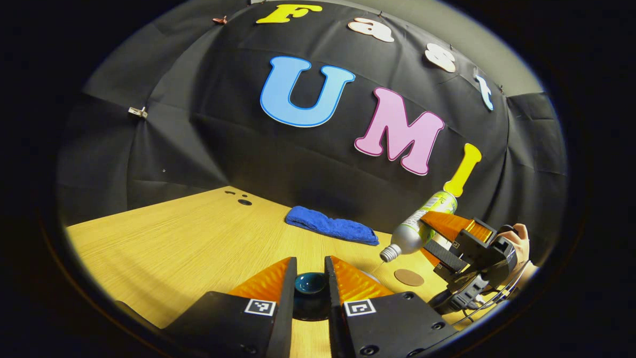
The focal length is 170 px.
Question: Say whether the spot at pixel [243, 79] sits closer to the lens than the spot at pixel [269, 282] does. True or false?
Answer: False.

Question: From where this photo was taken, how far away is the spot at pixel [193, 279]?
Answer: 15.5 cm.

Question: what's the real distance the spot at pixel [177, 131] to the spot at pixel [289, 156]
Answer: 53.1 cm.

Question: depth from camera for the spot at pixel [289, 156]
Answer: 70.2 cm.

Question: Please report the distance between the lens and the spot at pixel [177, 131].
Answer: 53.2 cm.

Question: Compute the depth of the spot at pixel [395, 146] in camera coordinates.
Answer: 68.7 cm.

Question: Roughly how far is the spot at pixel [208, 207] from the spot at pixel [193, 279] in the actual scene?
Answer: 33.8 cm.

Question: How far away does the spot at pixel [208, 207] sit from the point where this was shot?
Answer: 44.7 cm.

